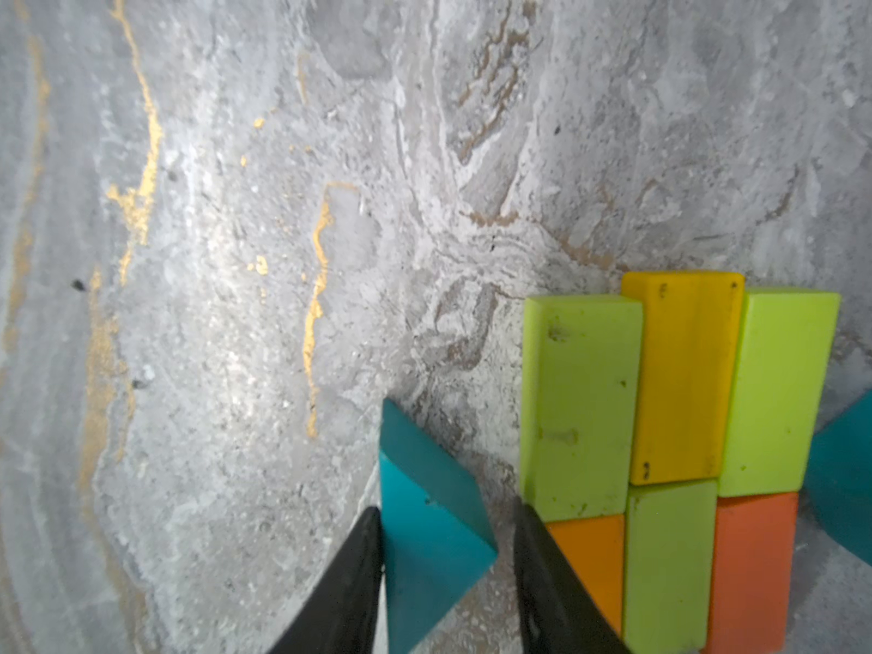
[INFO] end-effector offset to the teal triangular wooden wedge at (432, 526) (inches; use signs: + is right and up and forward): (-0.2, +0.4, -0.2)
